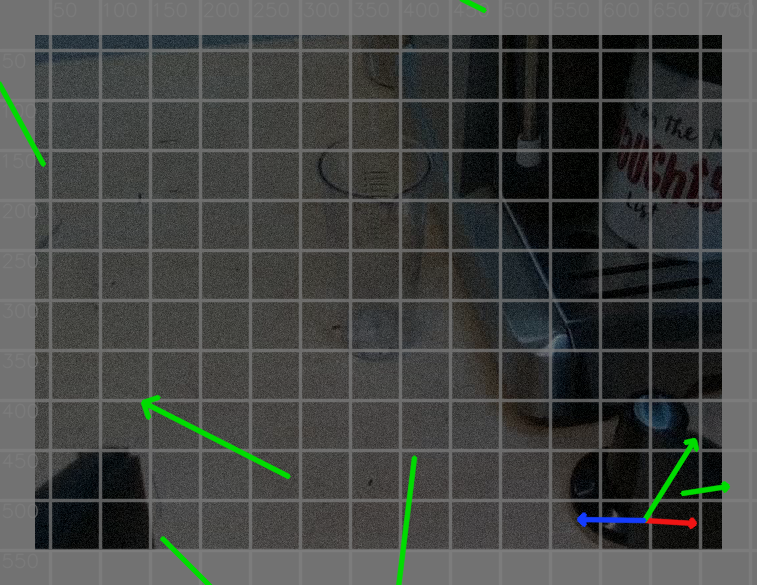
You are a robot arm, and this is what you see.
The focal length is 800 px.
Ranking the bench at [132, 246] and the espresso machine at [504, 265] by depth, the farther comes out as the bench.
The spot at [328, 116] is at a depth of 60.9 cm.
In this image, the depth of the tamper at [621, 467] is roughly 33.3 cm.
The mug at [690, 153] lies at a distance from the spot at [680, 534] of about 29.1 cm.
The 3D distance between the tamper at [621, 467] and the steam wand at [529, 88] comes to 18.7 cm.
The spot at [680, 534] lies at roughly 10.4 cm from the camera.
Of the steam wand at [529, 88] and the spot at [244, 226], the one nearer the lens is the steam wand at [529, 88].
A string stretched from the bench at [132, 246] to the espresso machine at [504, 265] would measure 23.8 cm.
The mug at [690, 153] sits 36.1 cm from the camera.
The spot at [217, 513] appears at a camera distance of 36.7 cm.
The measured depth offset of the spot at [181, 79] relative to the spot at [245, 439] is 25.5 cm.
